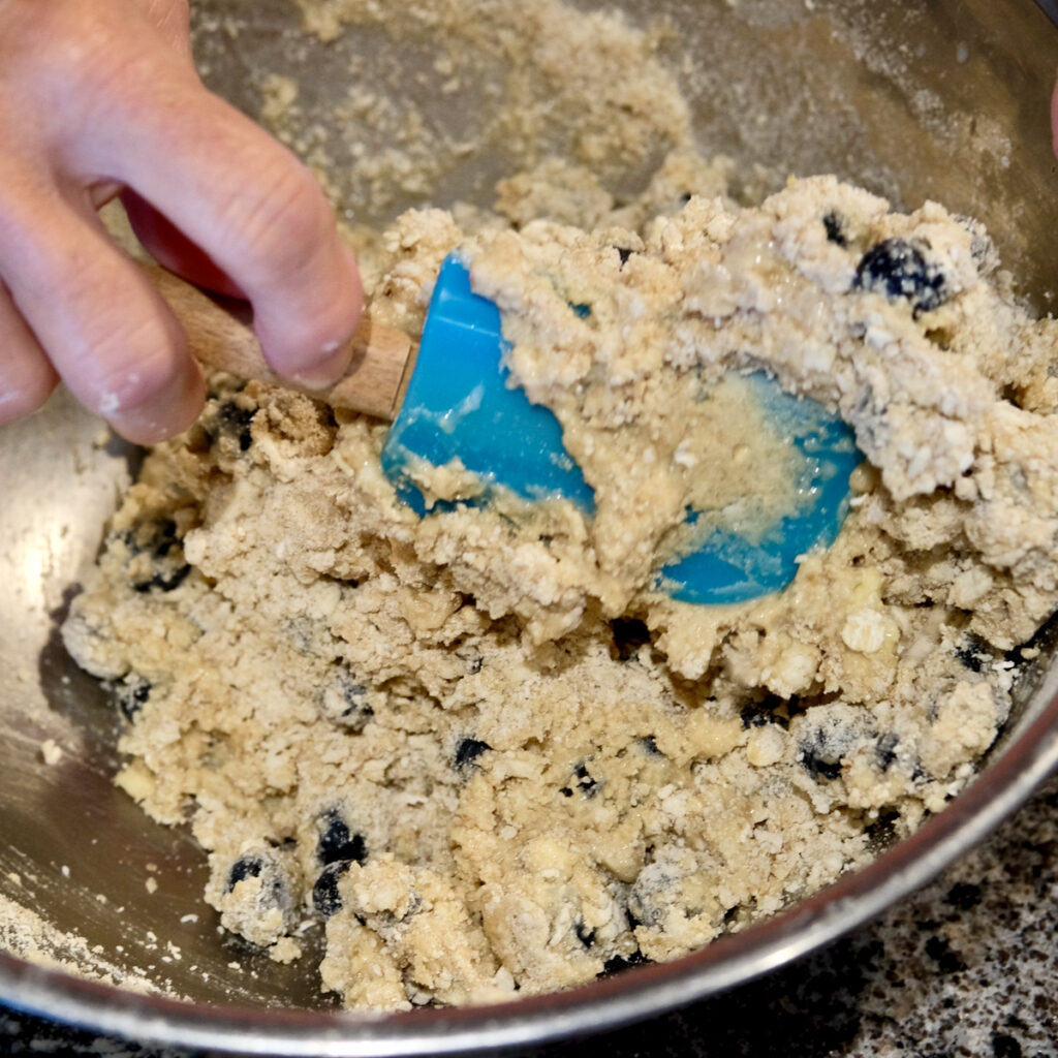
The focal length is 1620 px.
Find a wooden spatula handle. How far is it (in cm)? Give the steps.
Location: (249, 362)
Edge pixels: (147, 275), (405, 385)
Size in pixels = √((405 − 147)² + (385 − 275)²) = 280 px
Physical size ≈ 5.1 cm
Distance = focal length × physical size / size in pixels = 1620 × 5.1 / 280 = 29.5 cm
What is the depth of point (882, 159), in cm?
36.3
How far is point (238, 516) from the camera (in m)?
0.34
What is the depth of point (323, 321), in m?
0.28
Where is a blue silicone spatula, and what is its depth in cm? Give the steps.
Location: (527, 435)
Edge pixels: (151, 276), (834, 530)
Size in pixels = √((834 − 151)² + (530 − 276)²) = 729 px
Physical size ≈ 13.7 cm
Distance = focal length × physical size / size in pixels = 1620 × 13.7 / 729 = 30.4 cm
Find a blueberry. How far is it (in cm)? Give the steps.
Location: (901, 275)
Edge pixels: (862, 257), (946, 297)
Size in pixels = √((946 − 862)² + (297 − 257)²) = 93 px
Physical size ≈ 1.7 cm
Distance = focal length × physical size / size in pixels = 1620 × 1.7 / 93 = 29.6 cm
